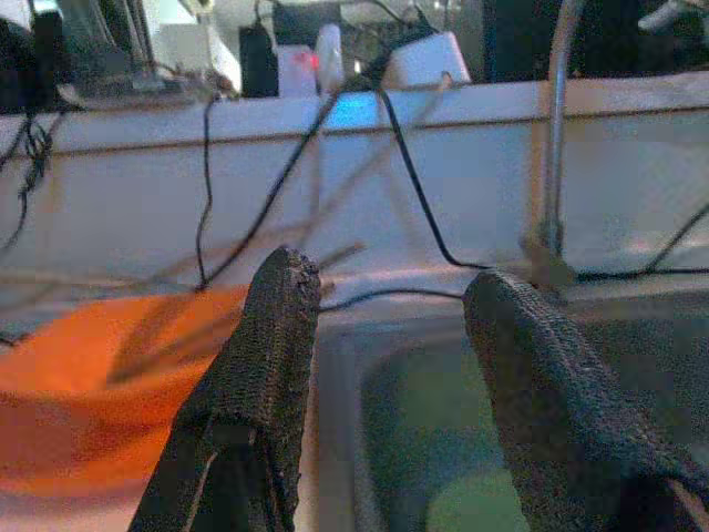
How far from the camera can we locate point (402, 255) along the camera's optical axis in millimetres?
500

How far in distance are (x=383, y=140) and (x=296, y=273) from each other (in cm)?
38.9

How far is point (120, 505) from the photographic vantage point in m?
0.241

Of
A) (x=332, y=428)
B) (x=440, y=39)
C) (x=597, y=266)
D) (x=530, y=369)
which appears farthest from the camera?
(x=597, y=266)

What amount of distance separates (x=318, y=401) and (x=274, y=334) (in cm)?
27.2

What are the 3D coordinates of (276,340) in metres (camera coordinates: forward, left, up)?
(0.071, 0.012, -0.011)

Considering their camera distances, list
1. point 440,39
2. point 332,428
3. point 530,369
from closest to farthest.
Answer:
point 530,369 → point 332,428 → point 440,39

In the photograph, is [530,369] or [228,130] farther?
[228,130]

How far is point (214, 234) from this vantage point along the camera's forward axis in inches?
18.31

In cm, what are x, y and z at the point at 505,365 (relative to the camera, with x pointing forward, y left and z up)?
(8.5, -2.9, -1.8)

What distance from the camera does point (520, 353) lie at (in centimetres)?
7.8

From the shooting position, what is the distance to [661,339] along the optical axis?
44.8 centimetres

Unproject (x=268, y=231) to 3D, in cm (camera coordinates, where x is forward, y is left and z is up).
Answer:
(47.0, 9.0, 4.3)

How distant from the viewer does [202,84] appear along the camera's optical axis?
41.5 centimetres

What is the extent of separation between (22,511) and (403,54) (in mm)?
446

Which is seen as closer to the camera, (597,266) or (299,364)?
(299,364)

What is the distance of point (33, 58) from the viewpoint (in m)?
0.474

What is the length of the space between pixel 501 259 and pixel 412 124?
18.1cm

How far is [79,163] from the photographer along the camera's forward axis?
0.443 meters

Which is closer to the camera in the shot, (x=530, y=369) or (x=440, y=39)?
(x=530, y=369)

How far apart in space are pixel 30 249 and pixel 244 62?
0.303 m

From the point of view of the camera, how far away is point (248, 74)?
19.66 inches
